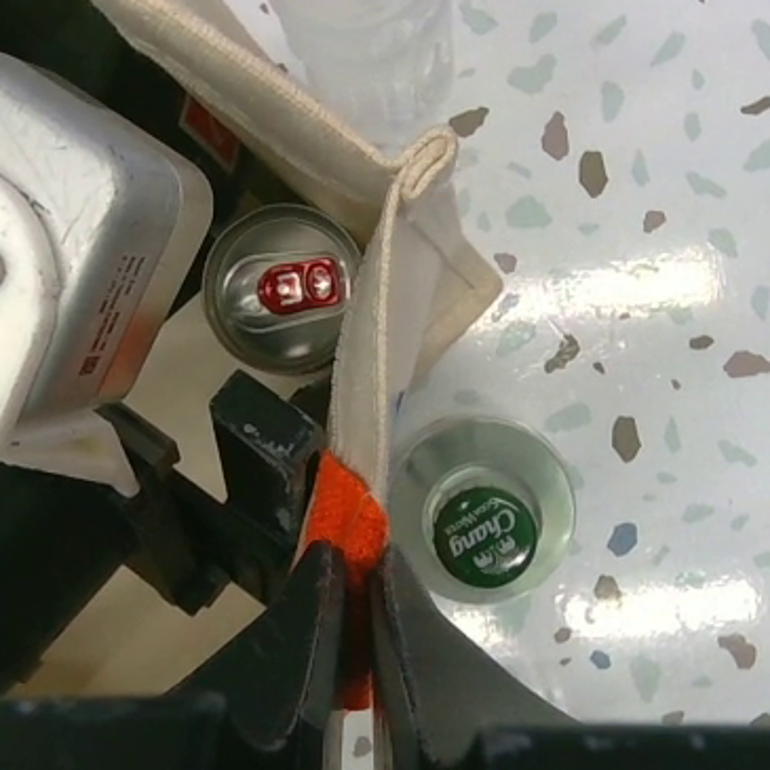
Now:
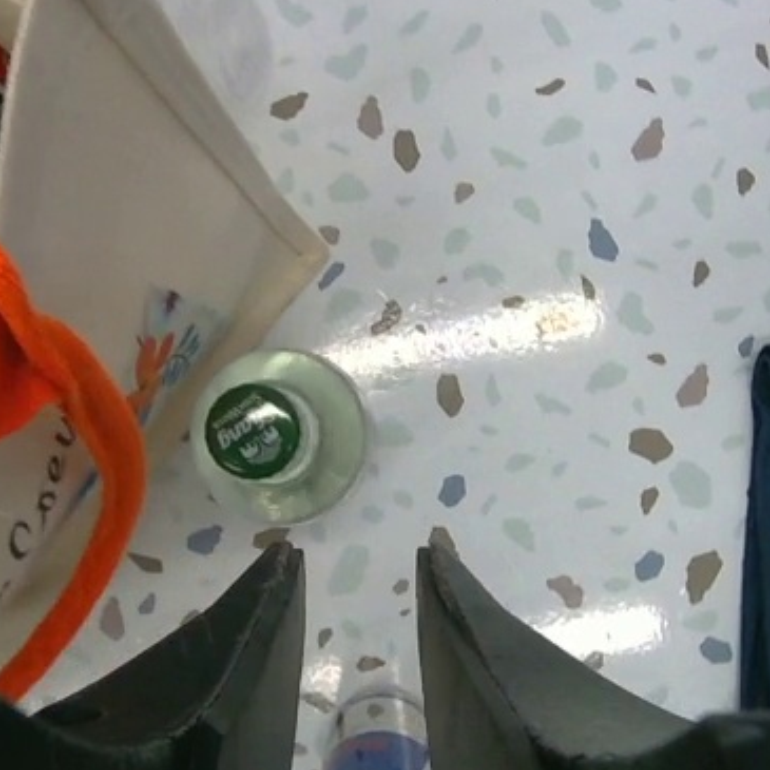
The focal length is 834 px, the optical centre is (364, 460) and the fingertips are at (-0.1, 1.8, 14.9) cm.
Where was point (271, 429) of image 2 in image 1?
[507, 538]
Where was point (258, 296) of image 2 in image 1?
[429, 333]
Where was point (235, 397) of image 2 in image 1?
[470, 503]
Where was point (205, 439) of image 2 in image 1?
[433, 541]
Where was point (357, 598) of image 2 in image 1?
[517, 642]
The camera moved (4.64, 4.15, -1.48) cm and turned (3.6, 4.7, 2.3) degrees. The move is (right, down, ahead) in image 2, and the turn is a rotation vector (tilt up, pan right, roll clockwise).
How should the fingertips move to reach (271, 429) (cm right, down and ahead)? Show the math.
Match in image 1: (507, 538)
Lens distortion: small
Corrected for the turn = (507, 538) rotated by (-3.6, -4.7, -2.3) degrees = (442, 586)
Shift in x = 442 - 271 = 171 px
Pixels from centre = 442 - 364 = 78 px
Depth = (focal length · move right - pixels from centre · move ahead) / shift = (834 · 4.64 - 78 · (-1.48)) / 171 = (3869.76 - (-115.44)) / 171 = 3985.2 / 171 = 23.3 cm
Right of the camera = (x - centre x) · depth / focal length = (271 - 364) · 23.3 / 834 = -2.6 cm
Down from the camera = (y - centre y) · depth / focal length = (429 - 460) · 23.3 / 834 = -0.9 cm
Offset = (right, down, depth) - fingertips = (-2.6, -0.9, 23.3) - (-0.1, 1.8, 14.9) = (-2.5, -2.7, 8.4) cm
Would closing now pinch that exact spot? no
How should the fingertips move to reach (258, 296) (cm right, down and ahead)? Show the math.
Match in image 1: (429, 333)
Lens distortion: small
Corrected for the turn = (429, 333) rotated by (-3.6, -4.7, -2.3) degrees = (356, 385)
Shift in x = 356 - 258 = 98 px
Pixels from centre = 356 - 364 = -8 px
Depth = (focal length · move right - pixels from centre · move ahead) / shift = (834 · 4.64 - (-8) · (-1.48)) / 98 = (3869.76 - 11.84) / 98 = 3857.92 / 98 = 39.4 cm
Right of the camera = (x - centre x) · depth / focal length = (258 - 364) · 39.4 / 834 = -5.0 cm
Down from the camera = (y - centre y) · depth / focal length = (296 - 460) · 39.4 / 834 = -7.7 cm
Offset = (right, down, depth) - fingertips = (-5.0, -7.7, 39.4) - (-0.1, 1.8, 14.9) = (-4.9, -9.5, 24.5) cm
Would closing now pinch that exact spot? no
